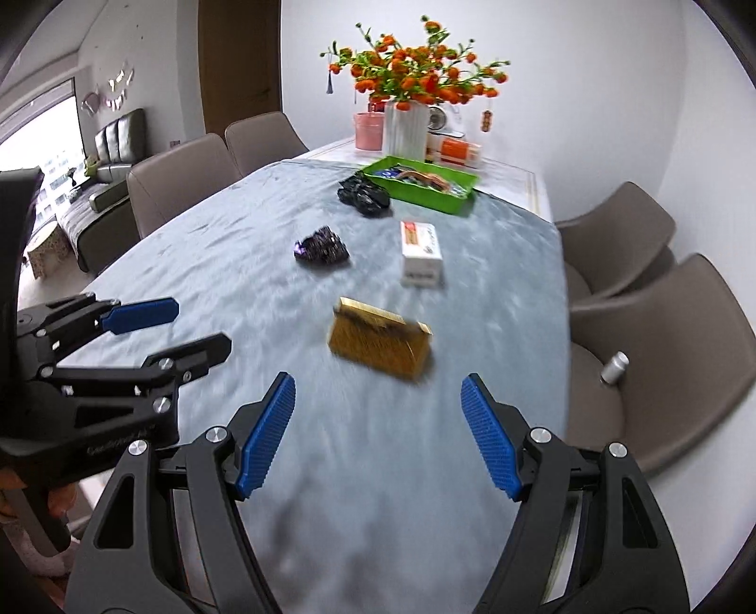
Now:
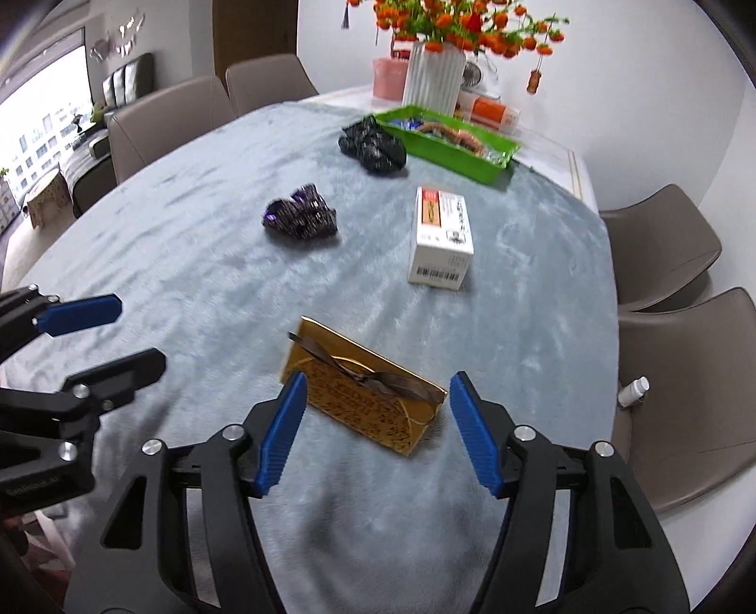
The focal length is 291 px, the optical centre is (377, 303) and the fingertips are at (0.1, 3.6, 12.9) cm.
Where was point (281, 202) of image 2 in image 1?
[311, 238]
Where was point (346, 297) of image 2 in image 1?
[361, 296]
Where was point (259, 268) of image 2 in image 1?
[297, 284]
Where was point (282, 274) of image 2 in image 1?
[315, 287]
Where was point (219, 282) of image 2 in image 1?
[269, 295]
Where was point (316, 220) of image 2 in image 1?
[335, 249]
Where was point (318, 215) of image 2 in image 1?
[336, 246]
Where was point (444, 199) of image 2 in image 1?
[419, 227]
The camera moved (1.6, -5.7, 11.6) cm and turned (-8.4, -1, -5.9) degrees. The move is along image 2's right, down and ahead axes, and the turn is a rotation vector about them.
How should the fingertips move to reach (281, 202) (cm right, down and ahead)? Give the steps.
Same point in image 1: (311, 238)
Lens distortion: too large to triangulate
Depth by eye: about 25.8 cm
Right of the camera: about -9.3 cm
Down from the camera: about -9.7 cm
From the fingertips = (right, down, depth) - fingertips = (-9.3, -9.7, 25.8) - (0.1, 3.6, 12.9) = (-9.4, -13.3, 12.9) cm
If I closed now, would that point be between the fingertips? no
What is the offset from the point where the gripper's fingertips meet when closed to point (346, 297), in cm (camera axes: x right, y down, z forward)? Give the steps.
Same point in image 1: (361, 296)
Lens distortion: small
Without the rotation = (361, 296) rotated by (8.4, 1, 5.9) degrees = (369, 252)
Disparity in y = 252 - 297 = -45 px
Pixels from centre = 252 - 303 = -51 px
Depth = (focal length * move down - pixels from centre * move ahead) / disparity = (291 * (-5.7) - (-51) * 11.6) / (-45) = (-1658.7 - (-591.6)) / (-45) = -1067.1 / (-45) = 23.7 cm
Right of the camera = (x - centre x) * depth / focal length = (346 - 377) * 23.7 / 291 = -2.5 cm
Down from the camera = (y - centre y) * depth / focal length = (297 - 303) * 23.7 / 291 = -0.5 cm
From the fingertips = (right, down, depth) - fingertips = (-2.5, -0.5, 23.7) - (0.1, 3.6, 12.9) = (-2.6, -4.1, 10.8) cm
If I closed now, would that point be between the fingertips? no
